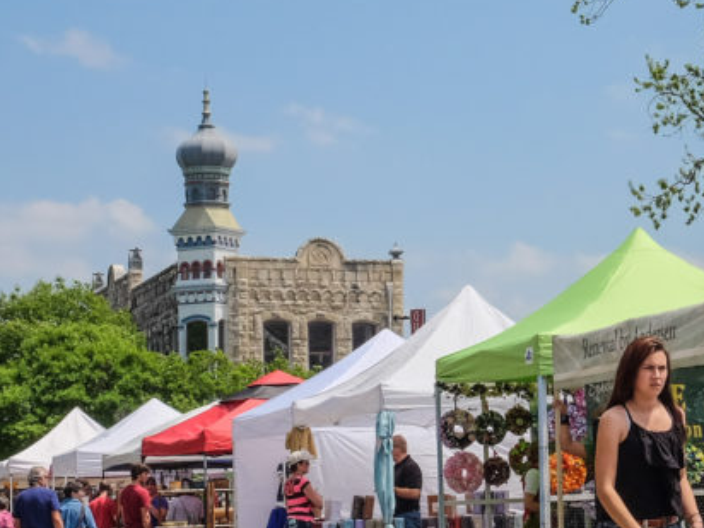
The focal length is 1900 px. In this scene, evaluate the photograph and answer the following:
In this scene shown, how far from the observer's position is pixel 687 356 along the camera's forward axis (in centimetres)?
1444

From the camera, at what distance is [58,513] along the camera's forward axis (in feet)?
71.0

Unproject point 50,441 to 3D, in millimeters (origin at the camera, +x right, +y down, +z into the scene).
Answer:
(-6994, 4130, 44467)

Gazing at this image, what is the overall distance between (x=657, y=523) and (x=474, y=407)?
1255 cm

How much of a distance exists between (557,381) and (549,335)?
41cm

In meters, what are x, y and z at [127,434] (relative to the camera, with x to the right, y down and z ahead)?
(-4.25, 3.24, 36.17)

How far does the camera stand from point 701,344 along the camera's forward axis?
14.2 metres

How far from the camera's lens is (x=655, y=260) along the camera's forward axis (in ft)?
57.9

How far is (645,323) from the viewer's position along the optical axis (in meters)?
14.8

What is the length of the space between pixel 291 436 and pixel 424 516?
6.46 ft

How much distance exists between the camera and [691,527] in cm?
805

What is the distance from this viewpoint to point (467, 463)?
63.8 ft

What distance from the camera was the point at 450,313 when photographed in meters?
22.3

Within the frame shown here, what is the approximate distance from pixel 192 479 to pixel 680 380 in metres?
21.1

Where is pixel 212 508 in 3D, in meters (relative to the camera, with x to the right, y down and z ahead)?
(-1.98, 3.49, 27.24)

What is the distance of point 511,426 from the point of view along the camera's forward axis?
1866 centimetres
